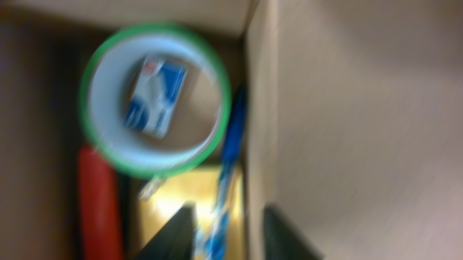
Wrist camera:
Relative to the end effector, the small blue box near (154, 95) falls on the left.
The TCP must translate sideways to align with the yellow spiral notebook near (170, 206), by 2 inches to the left.
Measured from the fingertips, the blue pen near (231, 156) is 3 inches away.
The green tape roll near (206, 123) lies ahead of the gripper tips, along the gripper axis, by 4 inches.
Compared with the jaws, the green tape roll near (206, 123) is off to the left.
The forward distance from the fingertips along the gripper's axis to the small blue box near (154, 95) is 4 inches.
